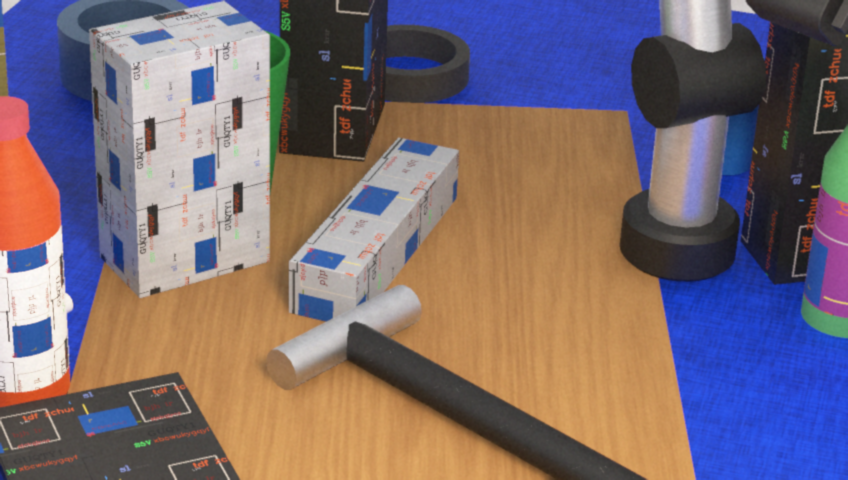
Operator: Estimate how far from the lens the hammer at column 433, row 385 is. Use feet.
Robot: 4
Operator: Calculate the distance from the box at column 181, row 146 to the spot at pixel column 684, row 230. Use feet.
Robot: 1
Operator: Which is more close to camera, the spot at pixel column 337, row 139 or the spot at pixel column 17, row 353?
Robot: spot at pixel column 17, row 353
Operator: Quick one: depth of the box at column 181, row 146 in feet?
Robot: 4
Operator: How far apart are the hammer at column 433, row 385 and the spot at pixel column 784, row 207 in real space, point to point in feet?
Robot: 1
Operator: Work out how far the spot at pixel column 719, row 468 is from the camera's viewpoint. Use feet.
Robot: 4
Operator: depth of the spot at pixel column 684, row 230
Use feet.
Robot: 4
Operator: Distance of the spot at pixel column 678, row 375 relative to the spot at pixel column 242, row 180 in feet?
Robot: 1
